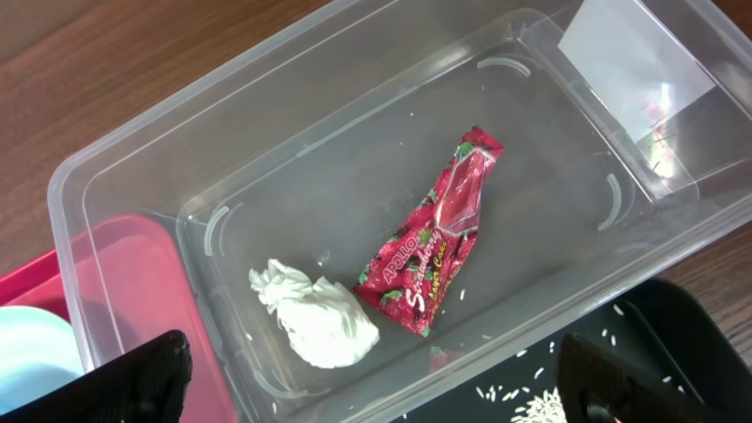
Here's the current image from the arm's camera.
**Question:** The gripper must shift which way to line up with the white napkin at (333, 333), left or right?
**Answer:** left

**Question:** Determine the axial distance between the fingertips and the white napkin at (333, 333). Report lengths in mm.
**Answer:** 93 mm

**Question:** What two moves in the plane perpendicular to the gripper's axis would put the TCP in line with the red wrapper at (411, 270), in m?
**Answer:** right by 0.024 m and down by 0.065 m

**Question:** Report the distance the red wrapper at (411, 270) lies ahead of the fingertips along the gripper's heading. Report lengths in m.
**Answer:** 0.133 m

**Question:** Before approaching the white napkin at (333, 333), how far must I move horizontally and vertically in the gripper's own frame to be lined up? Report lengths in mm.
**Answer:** left by 23 mm and down by 80 mm

